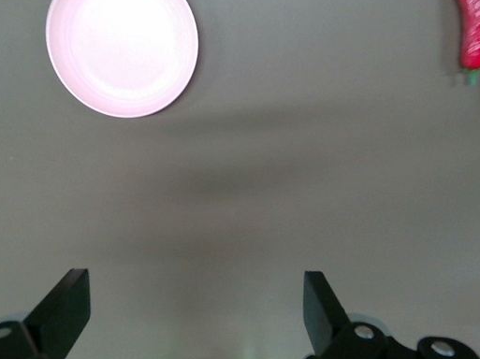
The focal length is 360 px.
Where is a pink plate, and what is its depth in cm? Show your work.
Pixel: (121, 30)
Edge pixels: (47, 38), (197, 38)
Size in the image = 197 − 47 = 150 px
Real size ≈ 19.4 cm
Distance = focal length × real size / size in the image = 360 × 19.4 / 150 = 46.6 cm
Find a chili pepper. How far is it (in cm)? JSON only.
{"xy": [474, 39], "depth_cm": 45.0}
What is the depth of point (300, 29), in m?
0.47
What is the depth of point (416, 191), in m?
0.53
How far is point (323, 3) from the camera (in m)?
0.46
